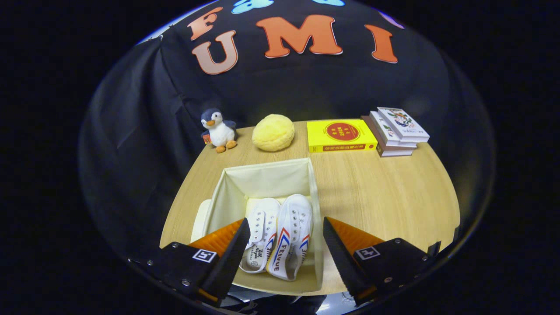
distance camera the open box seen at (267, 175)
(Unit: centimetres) ~31.0 centimetres
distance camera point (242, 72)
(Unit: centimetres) ~60.6 centimetres
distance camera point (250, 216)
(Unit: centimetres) ~32.0 centimetres
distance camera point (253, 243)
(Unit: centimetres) ~26.6 centimetres
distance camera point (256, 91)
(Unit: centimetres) ~69.5 centimetres
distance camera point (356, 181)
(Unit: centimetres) ~40.4 centimetres
